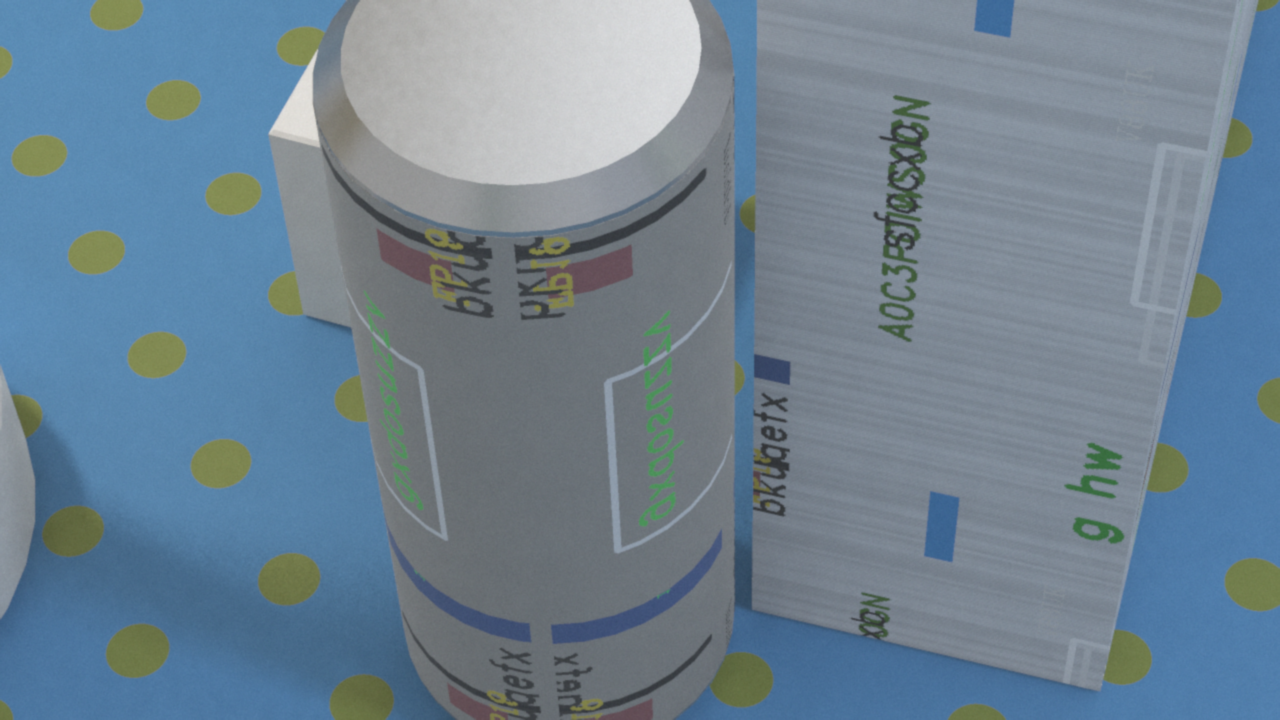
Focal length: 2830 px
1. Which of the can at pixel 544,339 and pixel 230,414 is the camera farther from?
pixel 230,414
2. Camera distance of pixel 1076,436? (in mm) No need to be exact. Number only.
398
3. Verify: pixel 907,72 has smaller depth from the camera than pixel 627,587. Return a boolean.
True
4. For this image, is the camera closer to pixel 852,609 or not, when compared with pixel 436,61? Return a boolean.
False
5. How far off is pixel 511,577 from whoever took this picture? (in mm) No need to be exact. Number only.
400
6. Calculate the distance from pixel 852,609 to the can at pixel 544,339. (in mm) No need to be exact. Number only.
112
